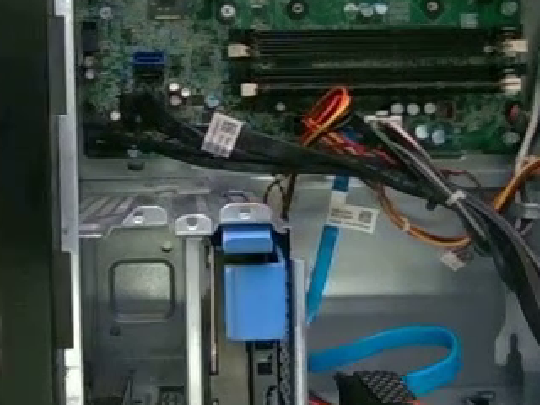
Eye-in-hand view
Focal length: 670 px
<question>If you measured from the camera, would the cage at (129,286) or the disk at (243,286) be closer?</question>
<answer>disk</answer>
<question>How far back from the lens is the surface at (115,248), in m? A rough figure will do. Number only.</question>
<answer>0.38</answer>
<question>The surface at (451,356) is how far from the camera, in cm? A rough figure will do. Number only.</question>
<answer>24</answer>
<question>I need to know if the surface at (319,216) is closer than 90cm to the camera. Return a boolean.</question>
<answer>true</answer>
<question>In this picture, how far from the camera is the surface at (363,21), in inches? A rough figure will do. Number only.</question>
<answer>14</answer>
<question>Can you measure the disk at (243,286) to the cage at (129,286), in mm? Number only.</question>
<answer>166</answer>
